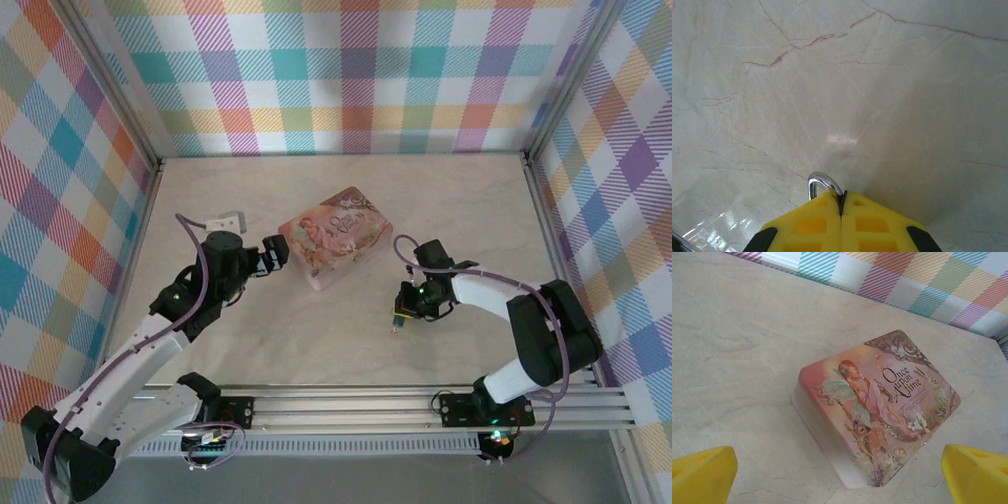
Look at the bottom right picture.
The forward distance from the fingertips along the gripper's axis to the pink fairy-printed tin at pixel (876, 410) is 172 millimeters.
Compared with the jaws, the pink fairy-printed tin at pixel (876, 410) is off to the right.
